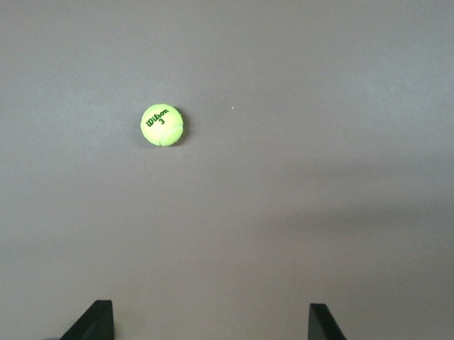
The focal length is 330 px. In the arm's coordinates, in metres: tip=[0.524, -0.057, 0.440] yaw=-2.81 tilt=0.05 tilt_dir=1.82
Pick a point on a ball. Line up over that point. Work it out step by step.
Ball: at (162, 124)
Going straight down, the gripper lands at: (227, 196)
Gap right in the image ≈ -0.100 m
Gap up in the image ≈ 0.127 m
Image right, in the arm's axes = (cos(yaw), sin(yaw)) = (cos(-2.81), sin(-2.81)) = (-0.946, -0.326)
Image up, in the arm's axes = (-sin(yaw), cos(yaw)) = (0.326, -0.946)
Move = gap right · image right + gap up · image up = -0.100 · (-0.946, -0.326) + 0.127 · (0.326, -0.946) = (0.136, -0.088) m
Target = tip + move = (0.524, -0.057) + (0.136, -0.088) = (0.660, -0.145) m
Distance to move = √(0.136² + (-0.088)²) = 0.162 m
Lined up to begin with (within 0.02 m)? 0.162 ≥ 0.02, so no
